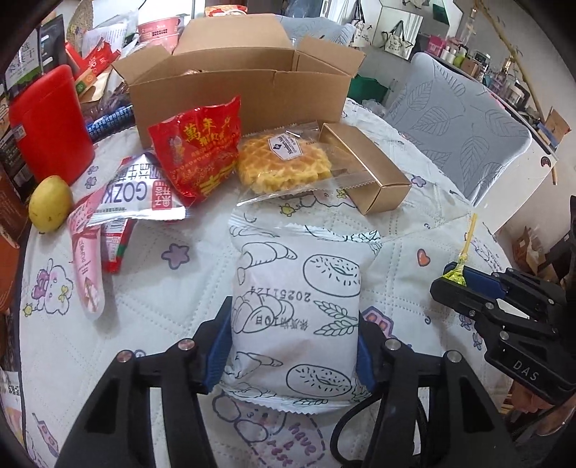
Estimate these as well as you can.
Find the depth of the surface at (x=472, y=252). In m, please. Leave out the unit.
0.174
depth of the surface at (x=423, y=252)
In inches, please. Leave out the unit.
6.4
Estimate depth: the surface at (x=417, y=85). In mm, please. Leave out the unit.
452
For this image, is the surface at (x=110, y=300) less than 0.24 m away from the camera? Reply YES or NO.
YES.
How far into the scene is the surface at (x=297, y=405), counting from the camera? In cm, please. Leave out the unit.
7.8
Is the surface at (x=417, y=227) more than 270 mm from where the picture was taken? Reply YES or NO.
NO.
